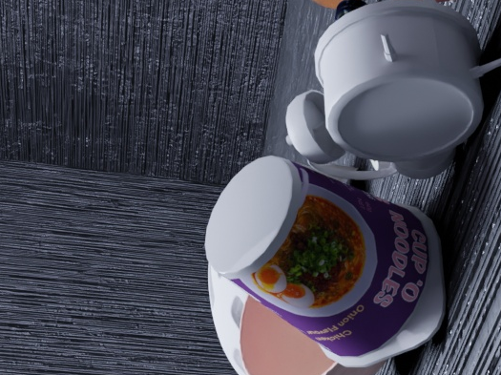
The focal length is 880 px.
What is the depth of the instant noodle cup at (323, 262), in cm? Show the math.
Edges: (208, 219), (443, 313)
Physical size ≈ 16.8 cm
Size in pixels = √((443 - 208)² + (313 - 219)²) = 253 px
Depth = focal length · physical size / size in pixels = 880 · 16.8 / 253 = 58.4 cm
